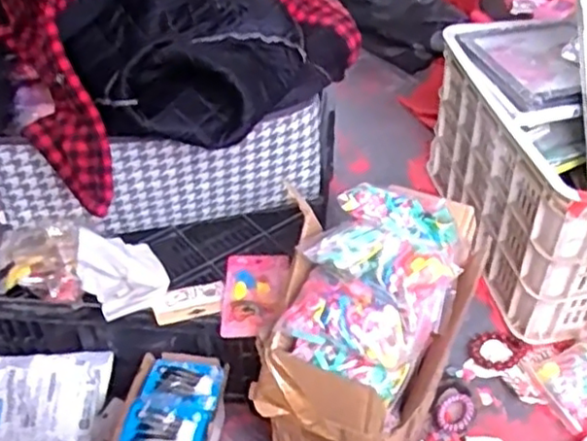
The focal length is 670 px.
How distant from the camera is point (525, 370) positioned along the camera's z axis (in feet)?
3.210

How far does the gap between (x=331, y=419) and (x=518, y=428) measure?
362 millimetres

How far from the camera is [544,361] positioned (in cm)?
98.3

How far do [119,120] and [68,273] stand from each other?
0.664ft

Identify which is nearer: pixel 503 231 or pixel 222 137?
pixel 222 137

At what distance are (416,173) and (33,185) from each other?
0.764m

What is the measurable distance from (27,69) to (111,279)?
1.186 ft

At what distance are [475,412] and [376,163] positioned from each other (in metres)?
0.619

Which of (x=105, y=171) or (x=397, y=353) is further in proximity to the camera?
(x=105, y=171)

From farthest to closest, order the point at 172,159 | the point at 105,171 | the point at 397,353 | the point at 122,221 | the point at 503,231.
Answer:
the point at 503,231 > the point at 122,221 > the point at 172,159 > the point at 105,171 > the point at 397,353

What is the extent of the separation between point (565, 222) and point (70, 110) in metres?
0.624

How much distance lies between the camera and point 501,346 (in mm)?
1021

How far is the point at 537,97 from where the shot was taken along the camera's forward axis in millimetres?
939

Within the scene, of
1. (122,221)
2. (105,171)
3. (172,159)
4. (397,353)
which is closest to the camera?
(397,353)

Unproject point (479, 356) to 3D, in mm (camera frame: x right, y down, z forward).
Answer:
(285, 209, 1008)

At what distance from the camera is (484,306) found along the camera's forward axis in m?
1.105

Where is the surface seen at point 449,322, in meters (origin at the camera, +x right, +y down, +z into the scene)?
(0.178, 0.116, 0.755)

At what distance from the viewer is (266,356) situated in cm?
73.0

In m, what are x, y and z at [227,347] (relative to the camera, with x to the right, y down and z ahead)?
(-0.082, 0.161, 0.872)

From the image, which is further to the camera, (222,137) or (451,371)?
(451,371)

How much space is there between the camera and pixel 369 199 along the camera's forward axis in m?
0.778

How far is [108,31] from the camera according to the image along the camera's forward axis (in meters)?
0.853

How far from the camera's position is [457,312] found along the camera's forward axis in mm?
756
